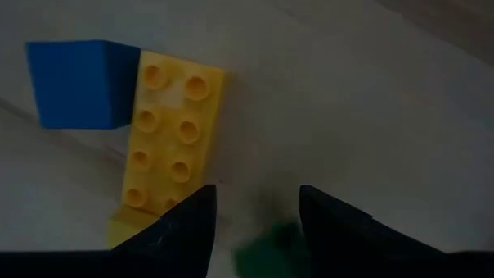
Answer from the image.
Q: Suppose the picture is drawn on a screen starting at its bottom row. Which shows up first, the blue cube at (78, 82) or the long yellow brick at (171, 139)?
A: The long yellow brick.
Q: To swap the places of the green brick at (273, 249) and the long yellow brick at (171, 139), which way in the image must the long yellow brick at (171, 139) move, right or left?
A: Right.
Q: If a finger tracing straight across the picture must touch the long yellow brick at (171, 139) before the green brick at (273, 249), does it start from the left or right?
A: Left.
